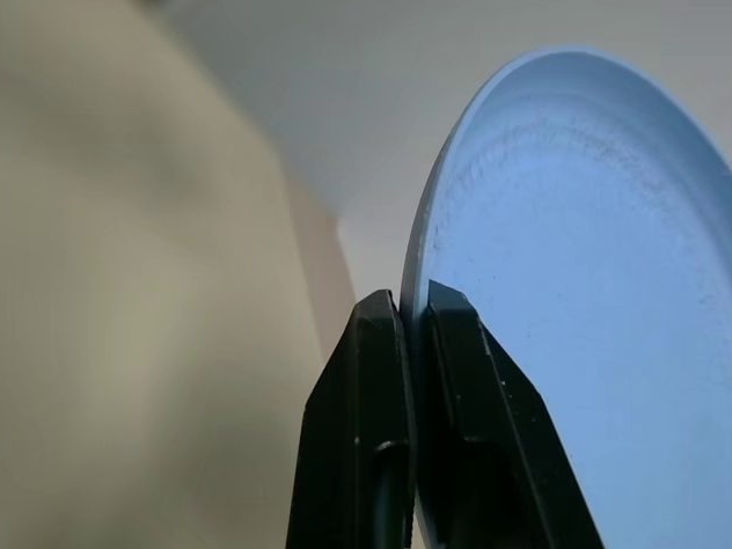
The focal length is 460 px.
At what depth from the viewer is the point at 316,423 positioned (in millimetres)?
64

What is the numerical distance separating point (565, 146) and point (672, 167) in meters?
0.06

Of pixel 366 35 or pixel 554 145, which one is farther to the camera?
pixel 366 35

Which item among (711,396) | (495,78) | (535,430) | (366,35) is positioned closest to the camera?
(535,430)

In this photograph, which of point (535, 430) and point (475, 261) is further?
point (475, 261)

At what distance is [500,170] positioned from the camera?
135mm

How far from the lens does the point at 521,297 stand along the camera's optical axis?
131 millimetres

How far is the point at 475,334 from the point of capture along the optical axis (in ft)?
0.24

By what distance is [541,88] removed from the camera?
140 mm

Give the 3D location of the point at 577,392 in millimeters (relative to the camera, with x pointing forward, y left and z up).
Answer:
(134, -62, -34)

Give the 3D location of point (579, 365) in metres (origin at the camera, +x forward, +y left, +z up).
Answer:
(0.137, -0.064, -0.027)

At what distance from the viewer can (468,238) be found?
4.85 inches

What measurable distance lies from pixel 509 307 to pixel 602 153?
0.261 ft

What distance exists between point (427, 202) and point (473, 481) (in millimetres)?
50

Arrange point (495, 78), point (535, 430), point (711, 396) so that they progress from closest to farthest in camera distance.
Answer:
point (535, 430)
point (495, 78)
point (711, 396)

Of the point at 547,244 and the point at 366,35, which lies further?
the point at 366,35

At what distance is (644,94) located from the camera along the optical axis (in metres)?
0.16

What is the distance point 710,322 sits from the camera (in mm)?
184

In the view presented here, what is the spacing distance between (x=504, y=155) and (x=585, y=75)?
1.73 inches

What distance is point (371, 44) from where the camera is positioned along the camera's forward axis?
83.9 centimetres

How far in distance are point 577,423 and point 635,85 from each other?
116mm

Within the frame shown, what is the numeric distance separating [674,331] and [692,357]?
1.2cm

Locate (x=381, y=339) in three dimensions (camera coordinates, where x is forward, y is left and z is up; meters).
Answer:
(0.071, -0.002, -0.010)
